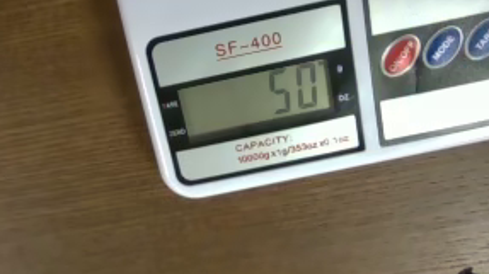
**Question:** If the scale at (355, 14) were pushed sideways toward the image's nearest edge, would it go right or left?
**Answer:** right

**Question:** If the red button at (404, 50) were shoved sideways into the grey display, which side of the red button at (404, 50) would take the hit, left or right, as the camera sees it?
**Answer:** left

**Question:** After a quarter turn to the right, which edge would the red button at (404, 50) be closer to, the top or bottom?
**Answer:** bottom

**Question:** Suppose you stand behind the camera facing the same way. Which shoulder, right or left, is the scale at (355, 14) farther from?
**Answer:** left

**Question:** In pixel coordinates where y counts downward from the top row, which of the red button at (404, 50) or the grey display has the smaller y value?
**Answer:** the red button

